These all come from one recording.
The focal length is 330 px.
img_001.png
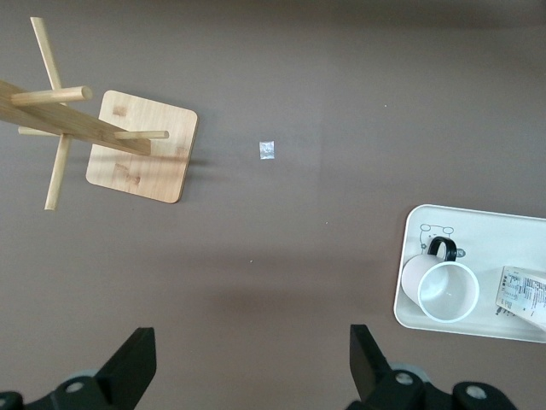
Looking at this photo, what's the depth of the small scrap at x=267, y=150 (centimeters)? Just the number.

56.5

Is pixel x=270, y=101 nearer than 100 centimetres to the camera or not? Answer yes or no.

yes

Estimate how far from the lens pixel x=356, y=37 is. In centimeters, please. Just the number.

55.6

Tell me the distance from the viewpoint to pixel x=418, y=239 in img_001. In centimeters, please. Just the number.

57.4

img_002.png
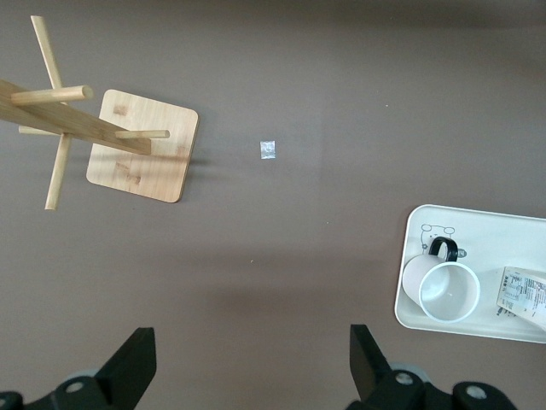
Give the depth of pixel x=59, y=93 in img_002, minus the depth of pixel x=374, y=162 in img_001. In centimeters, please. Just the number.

-33.1

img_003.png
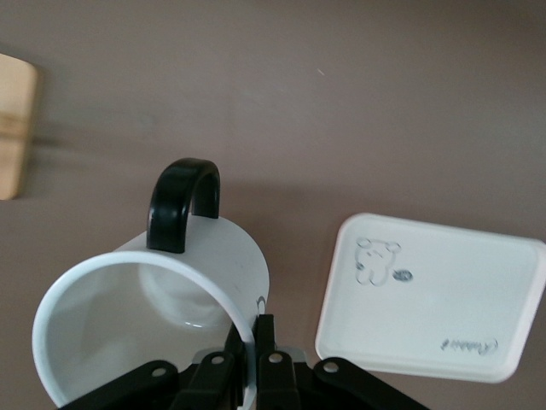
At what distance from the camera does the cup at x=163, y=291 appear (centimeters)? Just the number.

20.9

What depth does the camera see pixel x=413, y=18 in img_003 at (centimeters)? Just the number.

38.7

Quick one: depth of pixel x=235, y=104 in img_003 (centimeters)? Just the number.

39.1

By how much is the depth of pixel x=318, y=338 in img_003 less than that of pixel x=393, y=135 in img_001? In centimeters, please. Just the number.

11.5

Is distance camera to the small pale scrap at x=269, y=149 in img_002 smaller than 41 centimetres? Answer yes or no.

no

